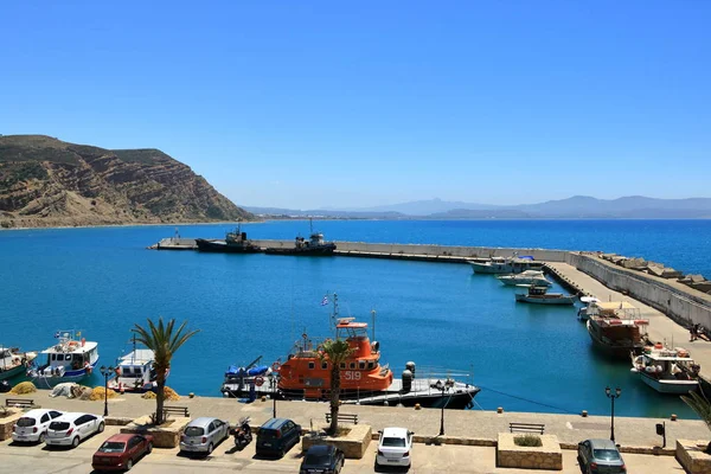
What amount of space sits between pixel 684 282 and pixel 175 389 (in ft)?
161

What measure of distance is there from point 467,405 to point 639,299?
35.1m

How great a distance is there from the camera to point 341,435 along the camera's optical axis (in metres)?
22.1

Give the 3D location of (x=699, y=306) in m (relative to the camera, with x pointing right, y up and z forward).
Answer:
(23.95, -4.82, 46.00)

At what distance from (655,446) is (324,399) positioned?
15930 mm

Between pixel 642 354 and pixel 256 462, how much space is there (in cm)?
2727

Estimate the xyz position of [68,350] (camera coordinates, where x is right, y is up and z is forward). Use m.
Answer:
(-17.67, -6.96, 40.66)

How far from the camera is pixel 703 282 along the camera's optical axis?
205ft

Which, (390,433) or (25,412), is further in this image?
(25,412)

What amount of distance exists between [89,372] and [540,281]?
2151 inches

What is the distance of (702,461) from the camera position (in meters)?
19.4

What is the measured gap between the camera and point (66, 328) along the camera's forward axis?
183ft

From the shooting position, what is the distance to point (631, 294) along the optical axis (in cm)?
6469

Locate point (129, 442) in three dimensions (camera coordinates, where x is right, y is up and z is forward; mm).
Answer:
(-6969, -6347, 20406)

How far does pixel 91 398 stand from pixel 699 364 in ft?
104

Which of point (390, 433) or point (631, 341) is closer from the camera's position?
point (390, 433)

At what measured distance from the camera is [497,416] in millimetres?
26375

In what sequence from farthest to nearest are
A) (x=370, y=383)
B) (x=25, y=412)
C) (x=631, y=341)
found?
(x=631, y=341) > (x=370, y=383) > (x=25, y=412)

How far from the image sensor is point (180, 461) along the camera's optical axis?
21031mm

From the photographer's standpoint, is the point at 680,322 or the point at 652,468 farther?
the point at 680,322

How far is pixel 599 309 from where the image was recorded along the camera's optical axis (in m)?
50.4

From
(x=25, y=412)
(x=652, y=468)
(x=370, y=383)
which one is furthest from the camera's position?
(x=370, y=383)

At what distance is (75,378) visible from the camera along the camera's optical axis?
39.3 meters
